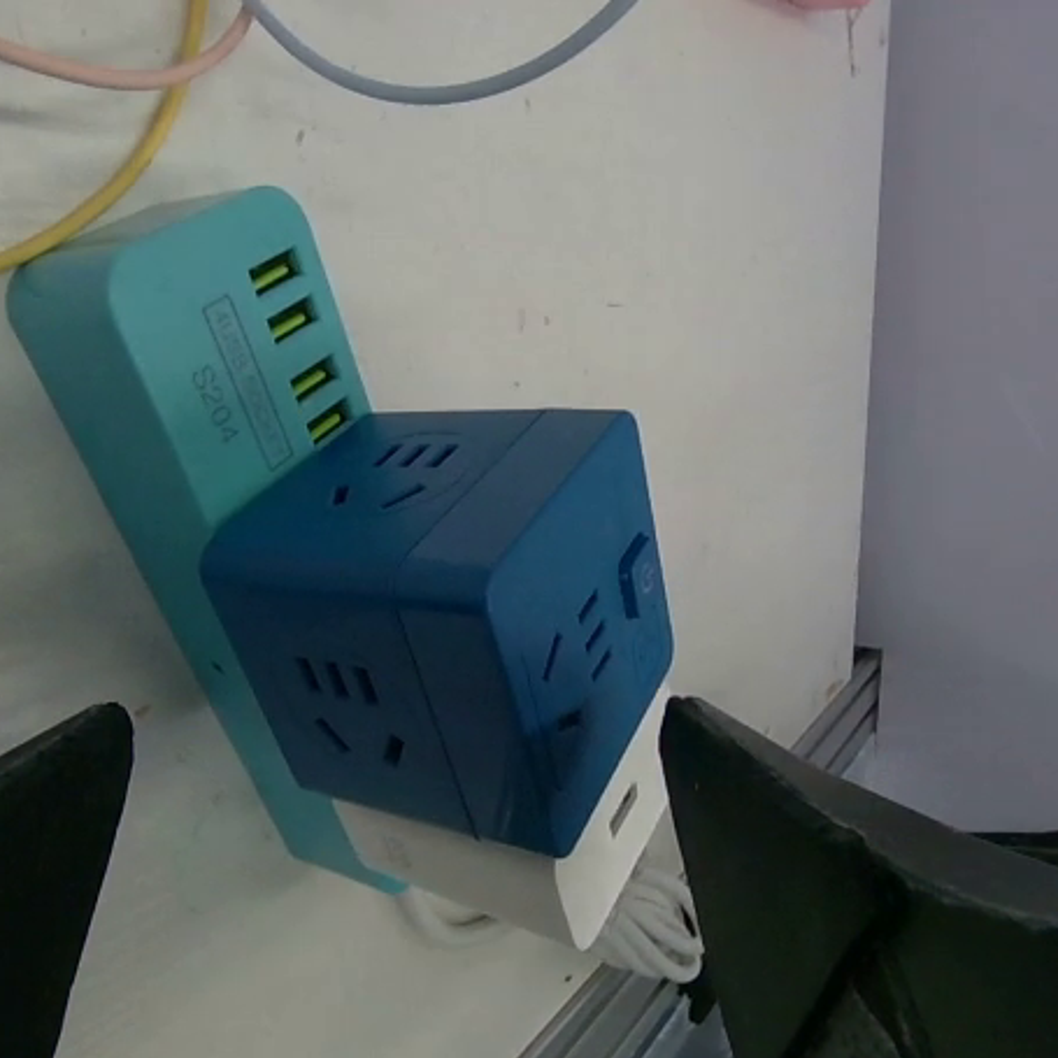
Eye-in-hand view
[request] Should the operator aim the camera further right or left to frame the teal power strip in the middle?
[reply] left
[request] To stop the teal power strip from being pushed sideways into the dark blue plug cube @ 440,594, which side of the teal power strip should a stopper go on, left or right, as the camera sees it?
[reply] right
